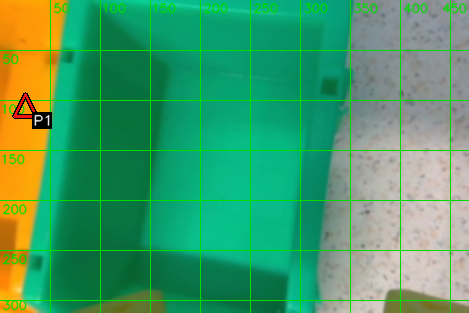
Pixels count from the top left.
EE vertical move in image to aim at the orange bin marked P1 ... up
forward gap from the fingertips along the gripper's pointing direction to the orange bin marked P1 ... 16.0 centimetres
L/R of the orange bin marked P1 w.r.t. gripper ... left
